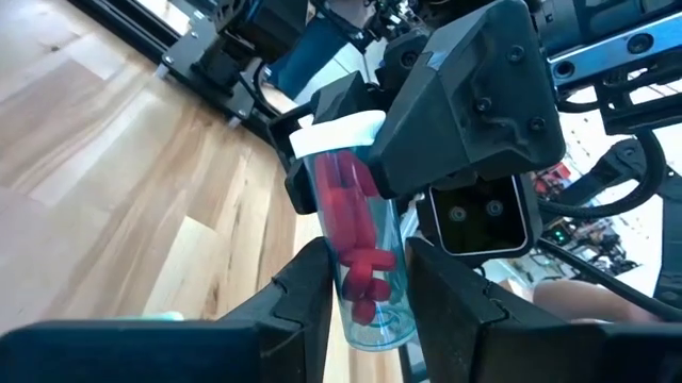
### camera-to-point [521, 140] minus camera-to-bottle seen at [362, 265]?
2.9 cm

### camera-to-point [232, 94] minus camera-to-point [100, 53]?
9.9 cm

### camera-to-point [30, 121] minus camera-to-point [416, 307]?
18.8 cm

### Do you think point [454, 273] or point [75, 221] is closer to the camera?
point [454, 273]

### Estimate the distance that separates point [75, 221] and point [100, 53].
22.7 cm

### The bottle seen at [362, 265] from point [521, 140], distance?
7.5 cm

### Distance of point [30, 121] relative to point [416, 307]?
34.7 cm

